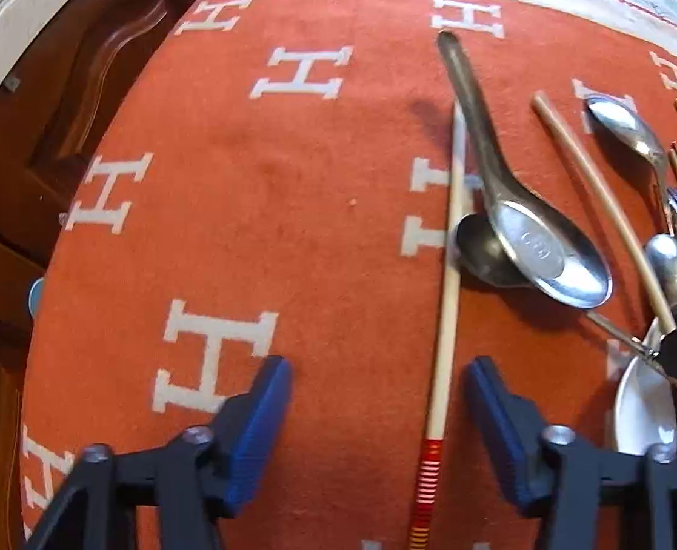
Range to the deep metal soup spoon at pixel 534,237? A rough figure will do.

126mm.

Which one's further back, the orange cloth at pixel 280,220 or point 308,538?

The orange cloth at pixel 280,220.

Has the red-striped handle at pixel 440,364 got more than 70mm of space between it and the camera?

Yes.

How much distance separates the camera from point 640,29? A rough figure will do.

181mm.

Point 183,55 farther than point 94,258 by? A rough figure will do.

42mm.

Need to know the nearer one: point 585,423 or point 620,457.

Point 620,457.

